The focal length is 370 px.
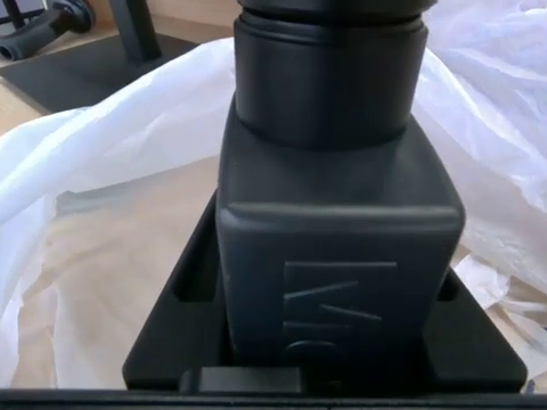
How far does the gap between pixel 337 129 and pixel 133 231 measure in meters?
0.180

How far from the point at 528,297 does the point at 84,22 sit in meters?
0.608

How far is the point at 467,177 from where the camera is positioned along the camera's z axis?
0.151 meters

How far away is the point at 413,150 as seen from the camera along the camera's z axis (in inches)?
2.60

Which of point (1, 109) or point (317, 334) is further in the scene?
point (1, 109)

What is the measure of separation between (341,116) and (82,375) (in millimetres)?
152

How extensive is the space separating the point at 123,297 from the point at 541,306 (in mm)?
182

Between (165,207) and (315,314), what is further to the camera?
(165,207)

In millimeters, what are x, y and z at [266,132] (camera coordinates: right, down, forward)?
(-1, -13, 67)

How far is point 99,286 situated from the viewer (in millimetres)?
185

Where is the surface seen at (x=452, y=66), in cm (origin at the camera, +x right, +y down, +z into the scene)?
(7.7, -5.9, 15.6)

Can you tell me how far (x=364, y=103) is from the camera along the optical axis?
0.060 m

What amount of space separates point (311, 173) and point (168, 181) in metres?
0.205

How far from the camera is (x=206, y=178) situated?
251mm

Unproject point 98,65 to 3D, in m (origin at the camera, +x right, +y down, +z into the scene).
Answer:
(-0.188, -0.150, 0.395)

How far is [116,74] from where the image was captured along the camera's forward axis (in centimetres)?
37.3

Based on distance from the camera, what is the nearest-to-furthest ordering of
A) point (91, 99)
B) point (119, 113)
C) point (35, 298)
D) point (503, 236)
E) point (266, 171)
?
point (266, 171), point (119, 113), point (503, 236), point (35, 298), point (91, 99)

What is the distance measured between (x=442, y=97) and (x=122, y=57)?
0.367 metres

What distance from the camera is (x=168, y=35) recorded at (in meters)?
0.455

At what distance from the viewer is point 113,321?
168 millimetres

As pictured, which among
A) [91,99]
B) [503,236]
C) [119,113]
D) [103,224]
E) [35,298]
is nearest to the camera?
[119,113]

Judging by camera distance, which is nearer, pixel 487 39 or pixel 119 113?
pixel 119 113

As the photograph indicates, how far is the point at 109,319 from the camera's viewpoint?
169mm
